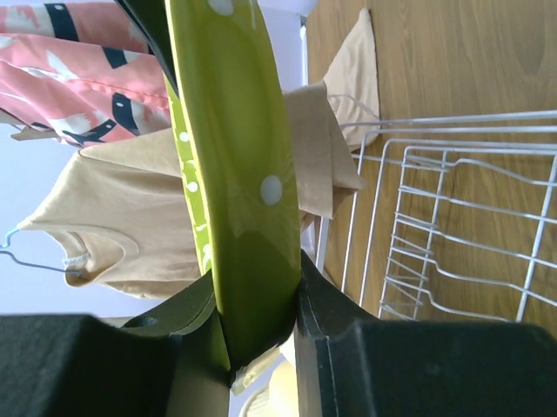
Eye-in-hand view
Please determine how far apart the spot at pixel x=432, y=306 and the spot at pixel x=472, y=248 are. Answer in metres. Digits only. 0.084
From where the camera is, is the spot at pixel x=245, y=200 the more distant one compared to the spot at pixel x=472, y=248? (yes/no) no
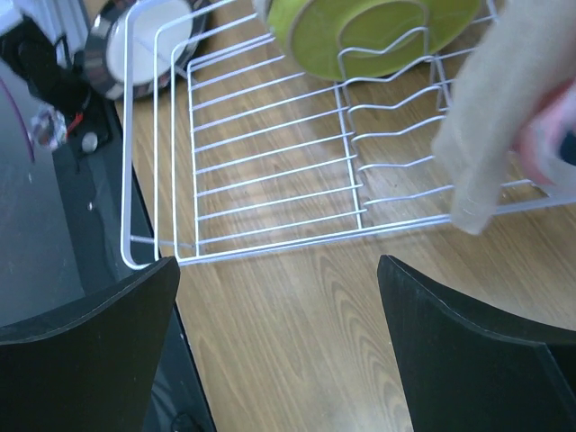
Please determine how far apart the spot at pixel x=394, y=236 and the spot at pixel x=92, y=144 are. Answer in metres. Digits only. 0.456
From where the camera is, is the spot at pixel x=92, y=144 the more distant one compared to the spot at pixel x=457, y=238? (yes/no) yes
